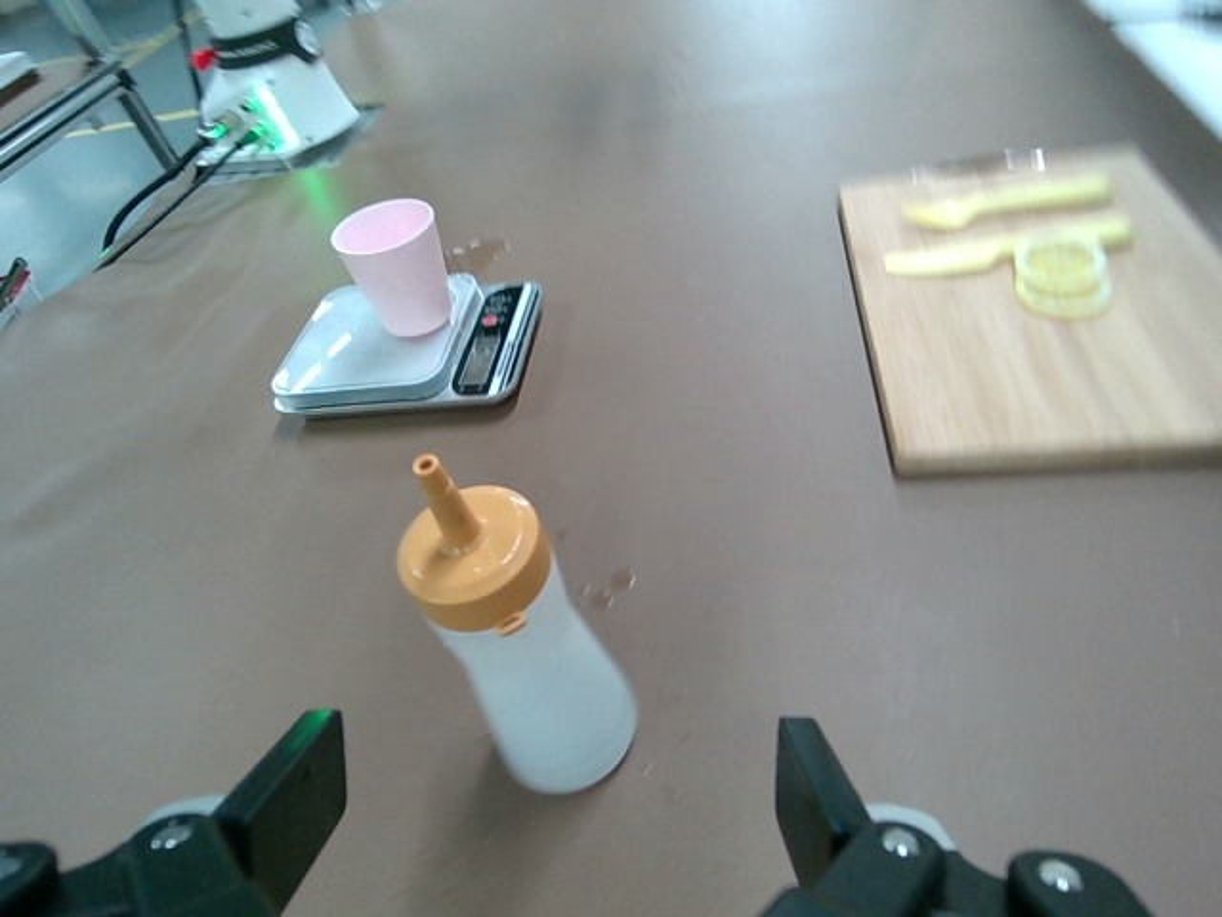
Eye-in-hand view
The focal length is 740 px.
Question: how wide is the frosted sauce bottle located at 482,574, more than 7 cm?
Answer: no

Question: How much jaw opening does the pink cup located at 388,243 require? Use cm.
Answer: 6.6 cm

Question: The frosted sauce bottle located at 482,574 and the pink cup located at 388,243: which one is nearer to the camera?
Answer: the frosted sauce bottle

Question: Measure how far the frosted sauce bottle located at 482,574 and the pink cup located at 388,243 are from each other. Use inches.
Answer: 15.4 in

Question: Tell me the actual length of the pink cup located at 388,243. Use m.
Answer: 0.103 m

